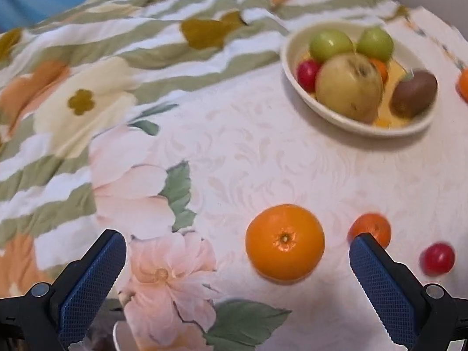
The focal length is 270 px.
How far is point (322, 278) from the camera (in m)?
0.200
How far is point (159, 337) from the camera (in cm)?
17.8
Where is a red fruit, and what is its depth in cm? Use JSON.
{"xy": [439, 256], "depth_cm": 17.3}
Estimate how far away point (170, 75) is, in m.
0.607
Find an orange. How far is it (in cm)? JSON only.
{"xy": [285, 243], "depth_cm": 17.4}
